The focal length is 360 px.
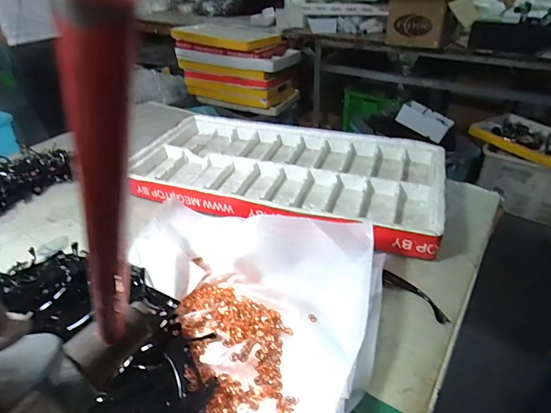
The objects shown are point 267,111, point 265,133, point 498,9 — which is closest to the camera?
point 265,133

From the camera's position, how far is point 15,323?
0.418ft

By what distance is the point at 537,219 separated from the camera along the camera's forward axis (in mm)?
2268

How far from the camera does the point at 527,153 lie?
209.5 cm

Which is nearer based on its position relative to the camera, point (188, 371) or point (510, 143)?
point (188, 371)

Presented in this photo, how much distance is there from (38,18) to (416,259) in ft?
8.256

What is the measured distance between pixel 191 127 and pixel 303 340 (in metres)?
0.762

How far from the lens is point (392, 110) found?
2510mm

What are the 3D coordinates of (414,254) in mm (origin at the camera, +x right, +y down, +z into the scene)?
(252, 88, 648)

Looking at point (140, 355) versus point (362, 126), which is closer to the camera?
point (140, 355)

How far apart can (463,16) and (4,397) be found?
100.91 inches

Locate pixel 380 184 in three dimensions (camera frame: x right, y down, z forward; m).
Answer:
(0.238, -0.051, 0.803)

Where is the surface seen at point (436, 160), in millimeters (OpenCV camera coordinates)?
(378, -109, 836)

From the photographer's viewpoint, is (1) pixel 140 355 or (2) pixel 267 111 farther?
(2) pixel 267 111

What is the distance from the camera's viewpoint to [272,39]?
7.692 feet

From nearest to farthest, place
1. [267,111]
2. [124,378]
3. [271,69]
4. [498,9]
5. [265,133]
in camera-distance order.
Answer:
[124,378]
[265,133]
[498,9]
[271,69]
[267,111]

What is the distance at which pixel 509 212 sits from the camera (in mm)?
2369

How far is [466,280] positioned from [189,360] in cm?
47.9

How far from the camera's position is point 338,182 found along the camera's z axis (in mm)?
790

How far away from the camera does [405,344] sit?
1.734 ft

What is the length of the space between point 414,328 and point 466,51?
79.27 inches

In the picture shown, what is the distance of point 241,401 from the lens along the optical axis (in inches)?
17.78

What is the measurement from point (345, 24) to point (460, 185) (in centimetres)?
198.6
